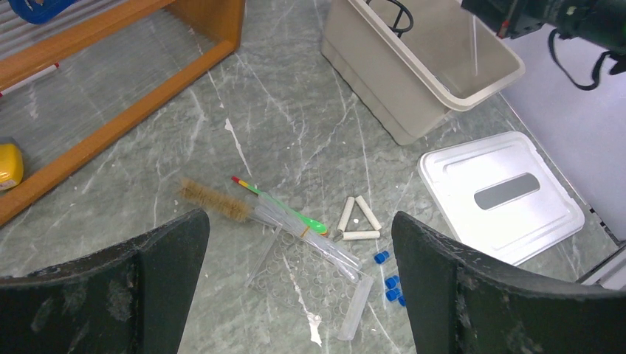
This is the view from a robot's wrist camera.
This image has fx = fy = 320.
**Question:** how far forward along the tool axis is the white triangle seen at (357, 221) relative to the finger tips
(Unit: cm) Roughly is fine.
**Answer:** 16 cm

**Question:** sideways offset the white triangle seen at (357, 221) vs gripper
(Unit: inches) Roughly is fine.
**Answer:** Right: 3 in

